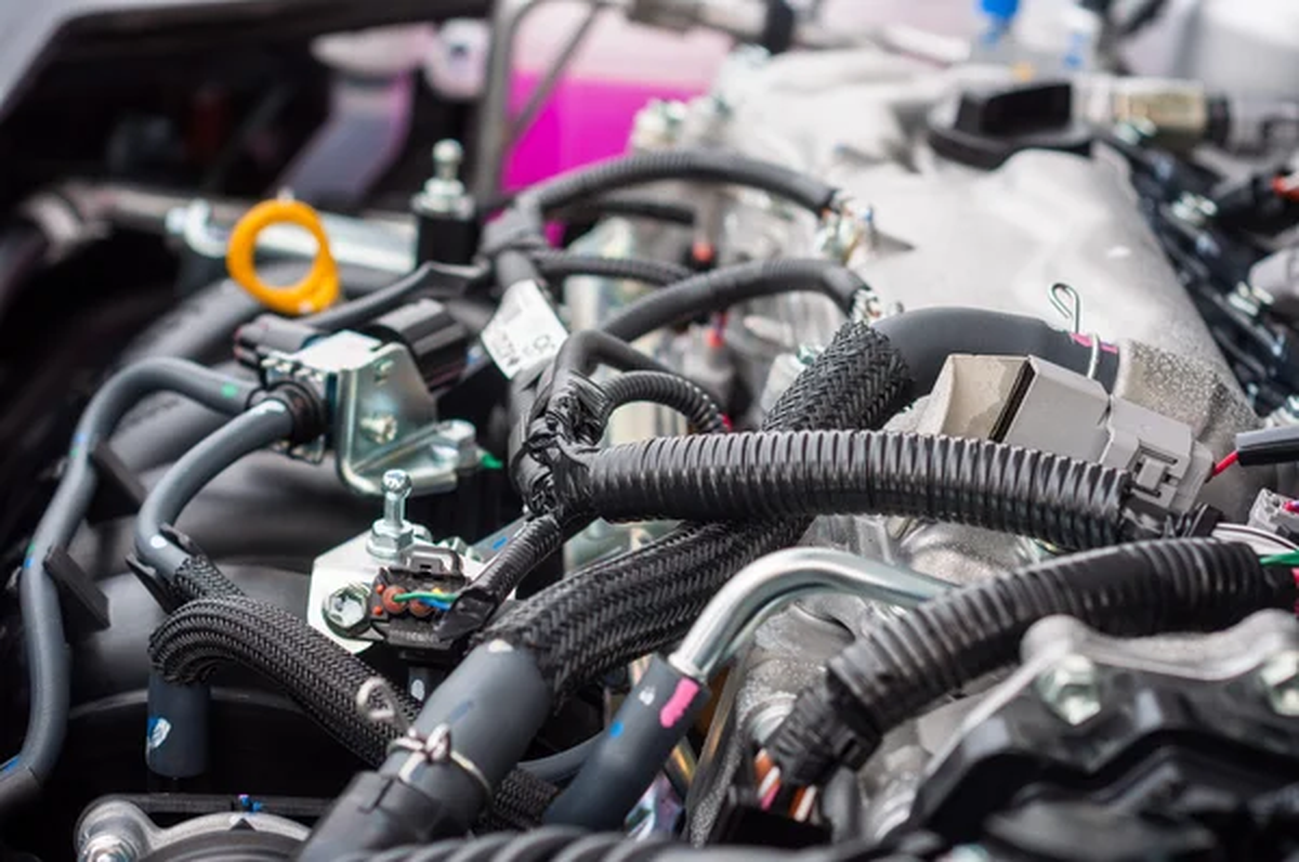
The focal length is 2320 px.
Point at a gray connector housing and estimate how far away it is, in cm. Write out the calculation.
Pixel: (1074, 425)
Edge pixels: (942, 375), (1206, 475)
Span in pixels = √((1206 − 942)² + (475 − 375)²) = 282 px
True span ≈ 9.0 cm
Depth = focal length × true span ÷ span in pixels = 2320 × 9.0 ÷ 282 = 74.0 cm
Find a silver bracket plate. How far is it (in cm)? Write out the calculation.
Pixel: (377, 414)
Edge pixels: (299, 351), (455, 479)
Span in pixels = √((455 − 299)² + (479 − 351)²) = 202 px
True span ≈ 7.5 cm
Depth = focal length × true span ÷ span in pixels = 2320 × 7.5 ÷ 202 = 86.1 cm
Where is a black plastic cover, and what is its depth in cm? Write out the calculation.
Pixel: (1007, 124)
Edge pixels: (929, 133), (1090, 128)
Span in pixels = √((1090 − 929)² + (133 − 128)²) = 161 px
True span ≈ 7.4 cm
Depth = focal length × true span ÷ span in pixels = 2320 × 7.4 ÷ 161 = 106.6 cm
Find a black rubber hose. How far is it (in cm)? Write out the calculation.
Pixel: (598, 622)
Edge pixels: (308, 860), (897, 358)
Span in pixels = √((897 − 308)² + (860 − 358)²) = 774 px
True span ≈ 23.1 cm
Depth = focal length × true span ÷ span in pixels = 2320 × 23.1 ÷ 774 = 69.2 cm
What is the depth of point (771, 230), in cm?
106.3
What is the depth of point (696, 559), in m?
0.720
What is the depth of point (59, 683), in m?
0.772
